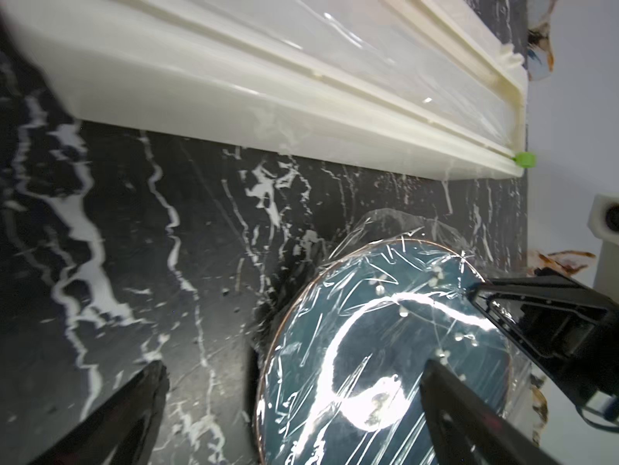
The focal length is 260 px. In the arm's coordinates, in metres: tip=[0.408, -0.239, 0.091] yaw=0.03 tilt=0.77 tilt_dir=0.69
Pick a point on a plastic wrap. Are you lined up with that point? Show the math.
Plastic wrap: pixel (382, 314)
Going straight down, the gripper lands at: (219, 315)
Gap right in the picture ≈ 0.119 m
Gap up in the picture ≈ -0.016 m
Picture right, in the arm's axes = (cos(yaw), sin(yaw)) = (cos(0.03), sin(0.03)) = (1.000, 0.030)
Picture up, in the arm's axes = (-sin(yaw), cos(yaw)) = (-0.030, 1.000)
Move = gap right × picture right + gap up × picture up = 0.119 × (1.000, 0.030) + (-0.016) × (-0.030, 1.000) = (0.119, -0.012) m
Goal = tip + move = (0.408, -0.239) + (0.119, -0.012) = (0.527, -0.251) m
Distance to move = √(0.119² + (-0.012)²) = 0.120 m
Lined up (within 0.02 m)? 0.120 ≥ 0.02, so no
